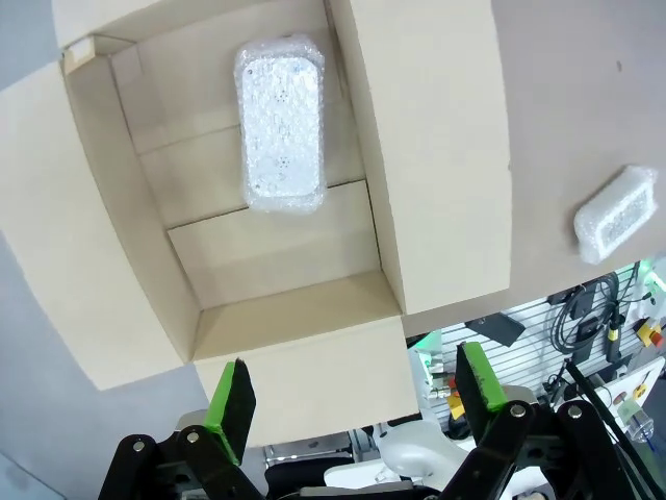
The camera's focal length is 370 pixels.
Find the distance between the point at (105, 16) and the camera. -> Around 215 mm
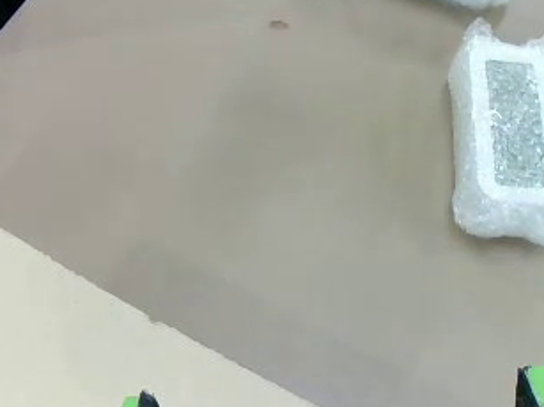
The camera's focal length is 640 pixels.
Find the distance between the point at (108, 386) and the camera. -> Around 331 mm
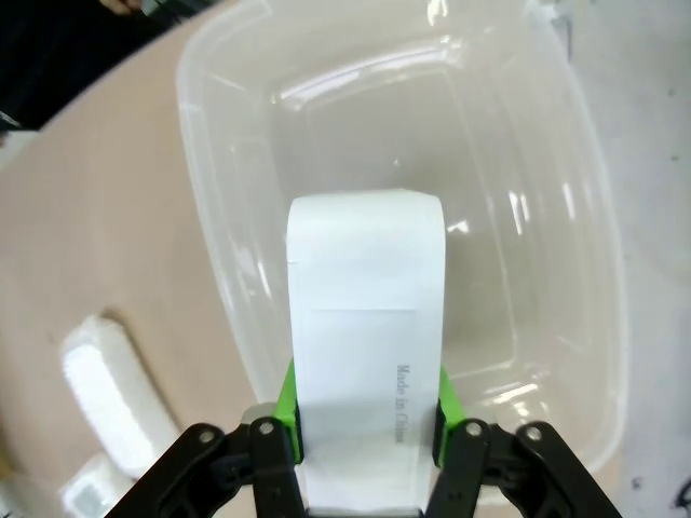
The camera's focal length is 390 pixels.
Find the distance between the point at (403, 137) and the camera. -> Around 277 mm
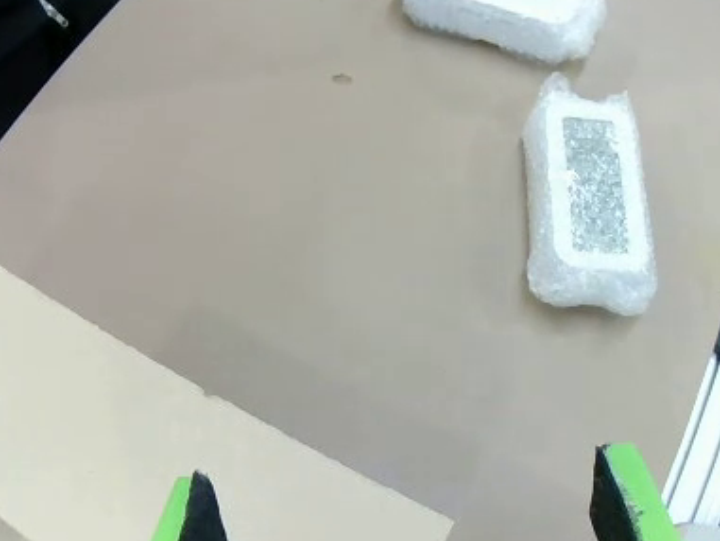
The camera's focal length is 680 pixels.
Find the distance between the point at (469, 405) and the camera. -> Around 457 mm
